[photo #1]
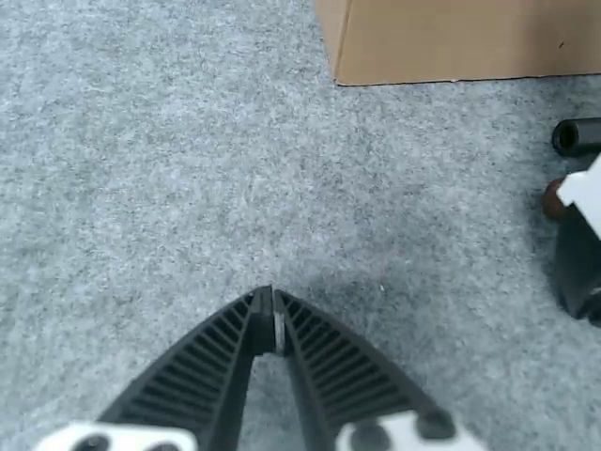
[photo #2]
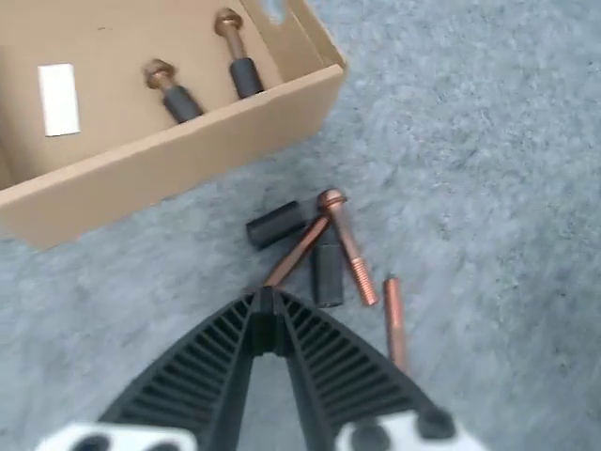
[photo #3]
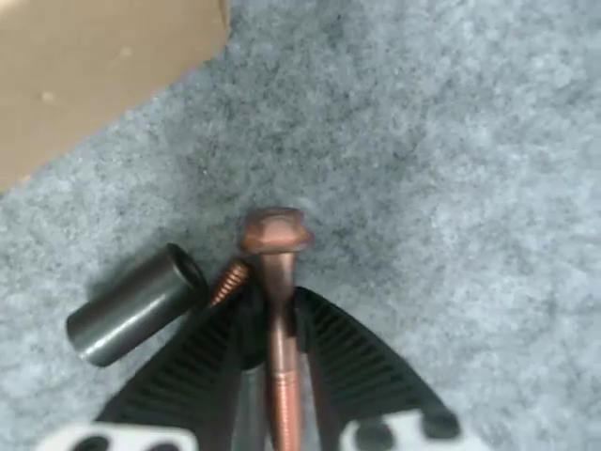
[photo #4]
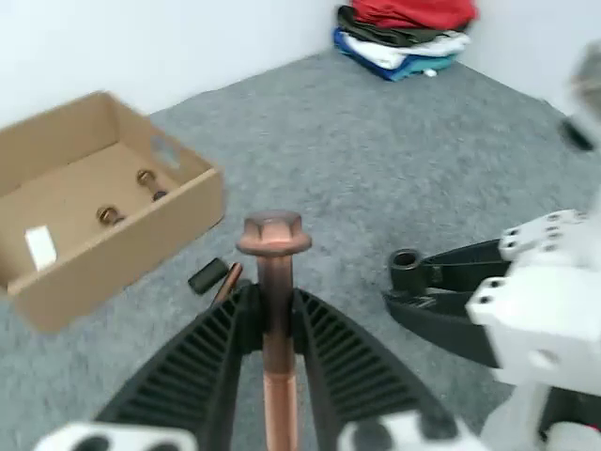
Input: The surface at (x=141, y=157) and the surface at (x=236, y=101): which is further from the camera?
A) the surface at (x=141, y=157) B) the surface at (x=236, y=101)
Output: B
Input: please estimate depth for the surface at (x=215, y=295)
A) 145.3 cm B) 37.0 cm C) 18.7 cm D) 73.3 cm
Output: B
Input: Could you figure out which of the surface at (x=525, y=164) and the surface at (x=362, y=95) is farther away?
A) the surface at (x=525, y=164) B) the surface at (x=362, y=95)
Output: B
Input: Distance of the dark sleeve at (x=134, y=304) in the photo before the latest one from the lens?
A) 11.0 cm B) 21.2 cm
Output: A
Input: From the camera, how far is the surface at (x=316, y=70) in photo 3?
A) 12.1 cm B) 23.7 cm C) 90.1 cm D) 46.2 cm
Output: A
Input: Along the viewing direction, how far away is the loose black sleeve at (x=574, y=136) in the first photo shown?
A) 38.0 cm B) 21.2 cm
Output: B
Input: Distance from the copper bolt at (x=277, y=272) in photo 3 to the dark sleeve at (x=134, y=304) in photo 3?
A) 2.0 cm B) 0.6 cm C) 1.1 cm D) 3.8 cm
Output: D
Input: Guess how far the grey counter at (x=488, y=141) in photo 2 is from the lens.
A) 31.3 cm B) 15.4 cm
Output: A
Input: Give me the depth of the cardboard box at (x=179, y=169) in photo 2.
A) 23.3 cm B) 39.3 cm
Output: A
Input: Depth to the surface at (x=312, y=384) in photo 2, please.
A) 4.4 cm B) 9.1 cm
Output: B
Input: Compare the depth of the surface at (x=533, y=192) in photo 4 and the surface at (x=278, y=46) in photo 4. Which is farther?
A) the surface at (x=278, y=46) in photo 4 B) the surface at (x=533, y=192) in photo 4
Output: A
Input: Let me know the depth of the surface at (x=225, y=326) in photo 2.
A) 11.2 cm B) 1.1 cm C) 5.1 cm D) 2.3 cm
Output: A
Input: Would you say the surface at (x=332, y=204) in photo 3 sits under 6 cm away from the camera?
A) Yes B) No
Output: B
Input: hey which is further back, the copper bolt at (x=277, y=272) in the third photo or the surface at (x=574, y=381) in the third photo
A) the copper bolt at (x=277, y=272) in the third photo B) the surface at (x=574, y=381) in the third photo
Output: B
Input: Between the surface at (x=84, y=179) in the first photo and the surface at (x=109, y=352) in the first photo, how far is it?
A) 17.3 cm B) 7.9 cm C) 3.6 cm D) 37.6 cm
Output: B
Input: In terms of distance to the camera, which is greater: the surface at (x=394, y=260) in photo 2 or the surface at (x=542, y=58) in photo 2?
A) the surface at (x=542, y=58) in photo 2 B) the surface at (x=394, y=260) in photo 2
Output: A
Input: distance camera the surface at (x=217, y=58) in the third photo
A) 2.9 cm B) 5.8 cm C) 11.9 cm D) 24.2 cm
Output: C
